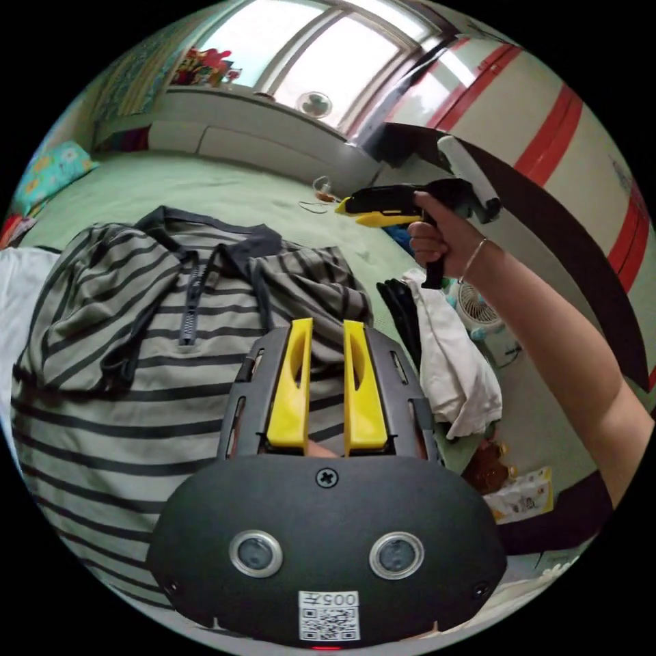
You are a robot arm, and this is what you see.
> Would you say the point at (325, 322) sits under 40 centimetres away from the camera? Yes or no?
yes
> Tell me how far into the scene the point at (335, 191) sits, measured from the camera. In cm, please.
150.3
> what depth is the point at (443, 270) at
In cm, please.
20.7
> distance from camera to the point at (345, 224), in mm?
850
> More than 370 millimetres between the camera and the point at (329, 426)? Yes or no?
no
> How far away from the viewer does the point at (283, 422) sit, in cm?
6.7
